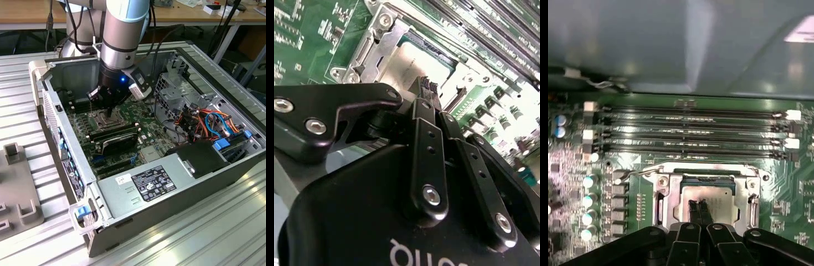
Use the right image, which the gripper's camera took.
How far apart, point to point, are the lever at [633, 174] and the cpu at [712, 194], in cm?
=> 6.5
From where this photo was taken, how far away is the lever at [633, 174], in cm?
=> 17.9
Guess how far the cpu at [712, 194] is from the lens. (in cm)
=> 16.9
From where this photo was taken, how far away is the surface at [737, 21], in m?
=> 0.063
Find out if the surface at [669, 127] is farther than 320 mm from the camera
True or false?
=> False
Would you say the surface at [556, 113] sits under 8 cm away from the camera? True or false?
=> False
